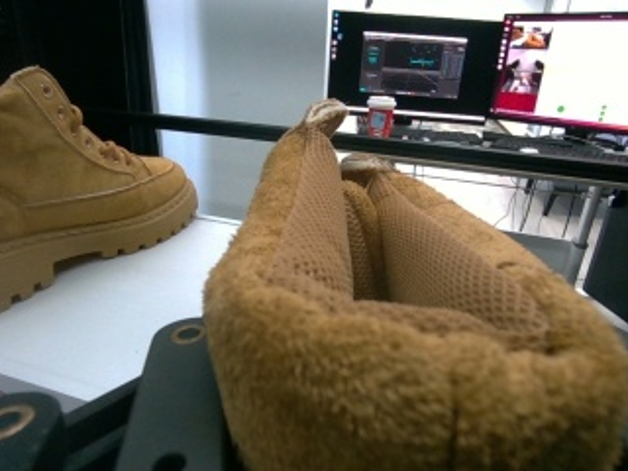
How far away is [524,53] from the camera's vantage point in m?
1.43

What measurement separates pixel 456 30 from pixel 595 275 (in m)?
1.15

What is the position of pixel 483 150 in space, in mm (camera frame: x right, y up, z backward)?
(395, 198, -975)

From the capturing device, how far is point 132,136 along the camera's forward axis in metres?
1.48

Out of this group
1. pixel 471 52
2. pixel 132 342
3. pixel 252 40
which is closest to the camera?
pixel 132 342

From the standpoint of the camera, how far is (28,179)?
0.915 ft

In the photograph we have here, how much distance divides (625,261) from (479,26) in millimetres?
1031

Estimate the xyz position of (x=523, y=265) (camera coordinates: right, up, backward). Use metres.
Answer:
(0.034, -0.005, -0.069)

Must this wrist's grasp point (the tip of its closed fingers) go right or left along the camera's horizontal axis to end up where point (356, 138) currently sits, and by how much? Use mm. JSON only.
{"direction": "right", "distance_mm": 94}

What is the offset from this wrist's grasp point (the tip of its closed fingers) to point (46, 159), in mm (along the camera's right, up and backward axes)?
(-189, 56, -174)

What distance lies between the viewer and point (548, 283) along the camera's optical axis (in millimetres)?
64

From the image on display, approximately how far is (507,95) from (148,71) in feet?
4.49

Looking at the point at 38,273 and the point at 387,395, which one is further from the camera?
the point at 38,273

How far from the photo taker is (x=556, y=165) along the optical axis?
3.086ft

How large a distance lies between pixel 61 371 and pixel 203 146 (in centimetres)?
167.5

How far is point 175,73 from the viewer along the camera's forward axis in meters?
1.73

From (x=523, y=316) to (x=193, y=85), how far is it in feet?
6.10

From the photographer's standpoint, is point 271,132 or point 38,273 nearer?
point 38,273

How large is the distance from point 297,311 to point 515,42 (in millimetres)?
1692

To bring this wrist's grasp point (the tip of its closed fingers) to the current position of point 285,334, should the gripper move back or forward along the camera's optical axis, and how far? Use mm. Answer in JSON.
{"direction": "back", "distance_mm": 55}

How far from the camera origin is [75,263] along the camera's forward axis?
358 millimetres

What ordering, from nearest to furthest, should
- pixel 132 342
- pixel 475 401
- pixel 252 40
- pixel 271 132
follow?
pixel 475 401 → pixel 132 342 → pixel 271 132 → pixel 252 40

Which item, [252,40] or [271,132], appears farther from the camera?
[252,40]

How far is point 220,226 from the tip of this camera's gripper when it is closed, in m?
0.35

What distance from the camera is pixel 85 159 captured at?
1.035 feet

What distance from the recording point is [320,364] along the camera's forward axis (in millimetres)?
53

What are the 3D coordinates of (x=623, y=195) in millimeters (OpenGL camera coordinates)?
(1167, 152, -1558)
